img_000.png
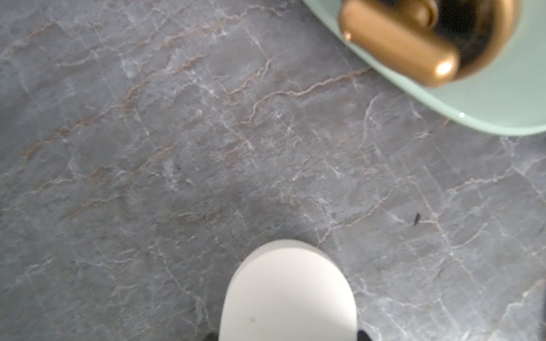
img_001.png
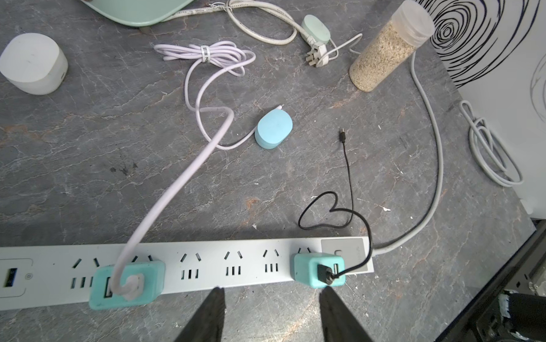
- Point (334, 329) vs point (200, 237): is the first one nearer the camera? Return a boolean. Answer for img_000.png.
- true
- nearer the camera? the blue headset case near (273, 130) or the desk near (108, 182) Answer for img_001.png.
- The blue headset case near (273, 130) and the desk near (108, 182) differ in depth, and the closer of them is the desk.
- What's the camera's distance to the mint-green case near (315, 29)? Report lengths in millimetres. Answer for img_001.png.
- The distance between the camera and the mint-green case near (315, 29) comes out to 383 millimetres.
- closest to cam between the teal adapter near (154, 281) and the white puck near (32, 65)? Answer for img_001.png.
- Measured from the camera, the closer of the teal adapter near (154, 281) and the white puck near (32, 65) is the teal adapter.
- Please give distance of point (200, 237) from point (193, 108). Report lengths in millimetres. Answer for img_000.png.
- The straight-line distance between point (200, 237) and point (193, 108) is 45 millimetres.
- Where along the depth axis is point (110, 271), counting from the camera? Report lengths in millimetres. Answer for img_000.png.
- Point (110, 271) appears at a camera distance of 104 millimetres.
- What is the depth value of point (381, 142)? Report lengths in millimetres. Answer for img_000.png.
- Relative to the camera, point (381, 142) sits at a depth of 114 millimetres.
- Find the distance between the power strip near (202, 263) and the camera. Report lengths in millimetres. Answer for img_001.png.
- The depth of the power strip near (202, 263) is 203 millimetres.
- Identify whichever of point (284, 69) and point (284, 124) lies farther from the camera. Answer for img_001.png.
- Depth comparison of point (284, 69) and point (284, 124): the farther is point (284, 69).
